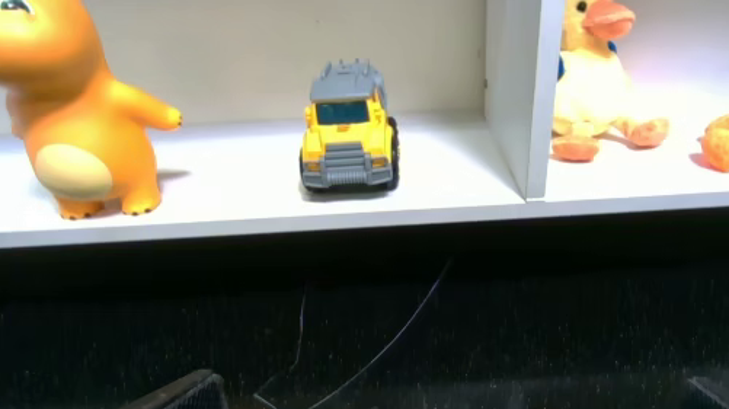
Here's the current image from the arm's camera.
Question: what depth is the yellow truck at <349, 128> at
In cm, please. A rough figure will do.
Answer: Around 29 centimetres

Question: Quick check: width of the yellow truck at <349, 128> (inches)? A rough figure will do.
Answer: Around 2 inches

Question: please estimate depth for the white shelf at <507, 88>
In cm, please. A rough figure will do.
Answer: Around 34 centimetres

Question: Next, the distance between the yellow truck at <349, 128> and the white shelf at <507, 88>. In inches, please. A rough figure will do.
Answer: Around 5 inches

